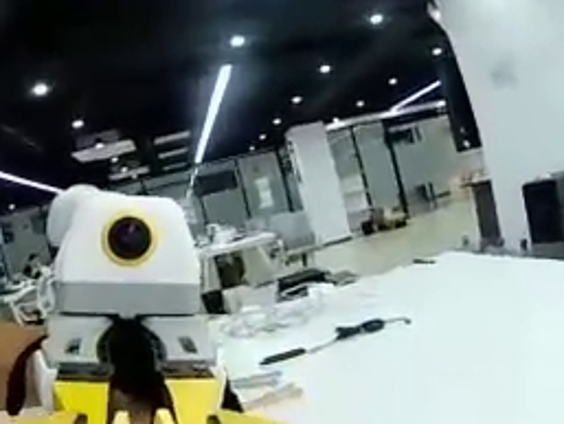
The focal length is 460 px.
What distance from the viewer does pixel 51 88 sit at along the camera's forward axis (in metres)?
3.564

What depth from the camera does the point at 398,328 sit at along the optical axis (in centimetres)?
117.5

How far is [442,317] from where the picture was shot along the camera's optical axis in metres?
1.167

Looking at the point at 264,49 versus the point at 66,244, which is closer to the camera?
the point at 66,244

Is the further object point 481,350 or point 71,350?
point 481,350

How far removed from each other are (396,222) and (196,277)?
5777 millimetres

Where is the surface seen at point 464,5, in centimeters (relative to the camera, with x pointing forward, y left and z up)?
(310.5, -148.5, 151.2)

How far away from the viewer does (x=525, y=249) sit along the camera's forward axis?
3047 mm

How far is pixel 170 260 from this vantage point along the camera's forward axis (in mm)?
232

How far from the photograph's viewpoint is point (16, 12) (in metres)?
2.420

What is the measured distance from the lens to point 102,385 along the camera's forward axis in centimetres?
19.7

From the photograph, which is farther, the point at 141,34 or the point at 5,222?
the point at 5,222

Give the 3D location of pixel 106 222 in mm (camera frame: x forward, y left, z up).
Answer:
(224, 89, -6)

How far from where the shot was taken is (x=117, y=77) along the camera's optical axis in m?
3.765

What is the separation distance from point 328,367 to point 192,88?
389.3 cm

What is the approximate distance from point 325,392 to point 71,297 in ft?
2.532

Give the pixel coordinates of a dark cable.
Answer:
(371, 326)

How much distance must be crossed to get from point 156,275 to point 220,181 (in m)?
5.564
